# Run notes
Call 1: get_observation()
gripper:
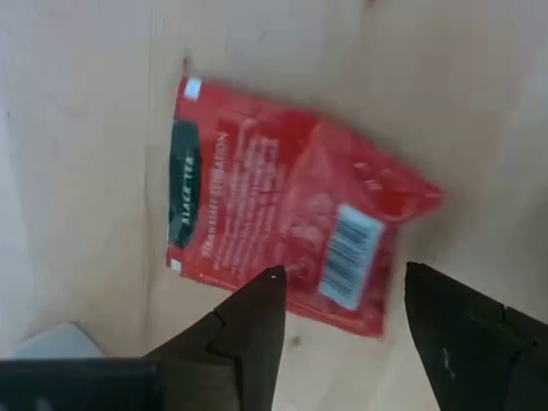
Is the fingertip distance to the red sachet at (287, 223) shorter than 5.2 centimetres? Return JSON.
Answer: {"value": true}
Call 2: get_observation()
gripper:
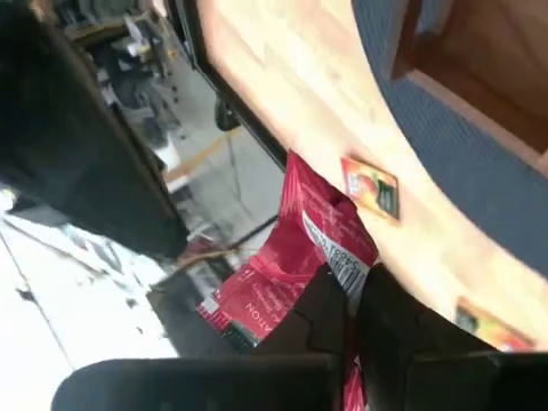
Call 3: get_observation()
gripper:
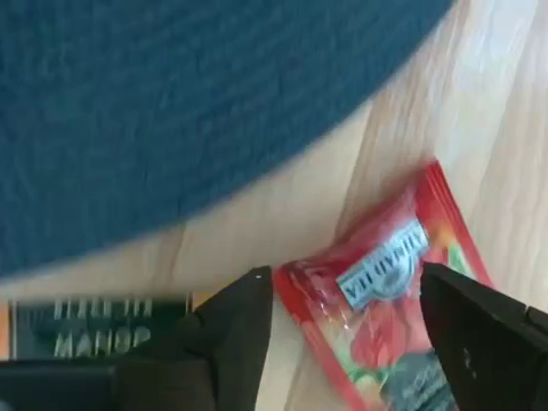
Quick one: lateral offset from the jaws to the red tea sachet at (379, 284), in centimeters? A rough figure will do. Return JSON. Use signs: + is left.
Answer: {"left_cm": -1}
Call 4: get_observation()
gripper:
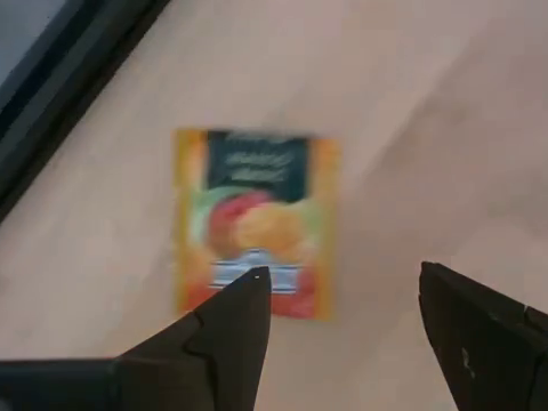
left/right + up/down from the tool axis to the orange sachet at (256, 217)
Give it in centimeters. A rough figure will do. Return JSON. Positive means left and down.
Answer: {"left_cm": 3, "down_cm": 0}
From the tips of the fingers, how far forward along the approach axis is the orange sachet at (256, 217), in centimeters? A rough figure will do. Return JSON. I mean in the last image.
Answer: {"value_cm": 4}
